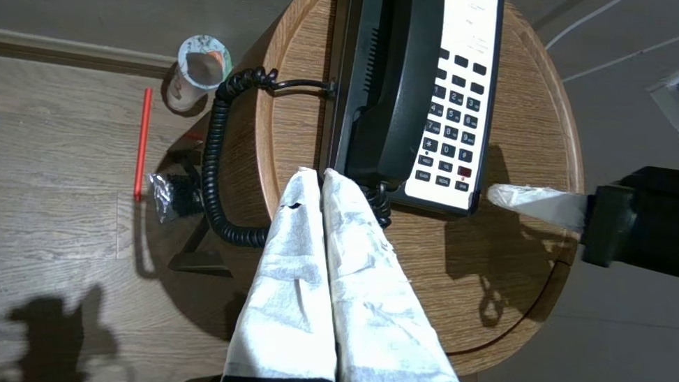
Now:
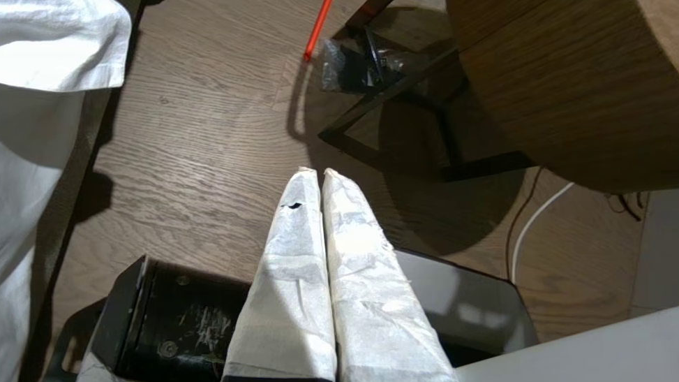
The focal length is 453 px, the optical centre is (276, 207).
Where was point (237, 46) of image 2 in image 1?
[64, 209]
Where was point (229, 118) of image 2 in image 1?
[75, 283]
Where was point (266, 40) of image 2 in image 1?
[92, 193]
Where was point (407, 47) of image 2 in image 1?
hidden
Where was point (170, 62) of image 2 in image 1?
out of view
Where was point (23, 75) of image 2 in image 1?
out of view
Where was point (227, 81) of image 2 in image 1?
[63, 247]
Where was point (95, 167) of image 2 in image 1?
out of view
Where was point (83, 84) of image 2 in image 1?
out of view
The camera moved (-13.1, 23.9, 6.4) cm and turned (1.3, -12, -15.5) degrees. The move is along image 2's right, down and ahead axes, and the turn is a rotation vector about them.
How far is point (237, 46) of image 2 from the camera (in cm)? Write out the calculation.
In image 1: (64, 209)
Lens distortion: small
Without the rotation = (64, 209) rotated by (-1.3, 12, 15.5) degrees = (175, 178)
Shift in y = 178 - 46 = 132 px
Pixels from centre = 178 - 207 = -29 px
Depth = (focal length * move down - pixels from centre * move ahead) / shift = (453 * 23.9 - (-29) * 6.4) / 132 = (10826.7 - (-185.6)) / 132 = 11012.3 / 132 = 83.4 cm
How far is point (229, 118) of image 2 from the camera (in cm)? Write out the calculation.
In image 1: (75, 283)
Lens distortion: small
Without the rotation = (75, 283) rotated by (-1.3, 12, 15.5) degrees = (166, 247)
Shift in y = 247 - 118 = 129 px
Pixels from centre = 247 - 207 = 40 px
Depth = (focal length * move down - pixels from centre * move ahead) / shift = (453 * 23.9 - 40 * 6.4) / 129 = (10826.7 - 256) / 129 = 10570.7 / 129 = 81.9 cm
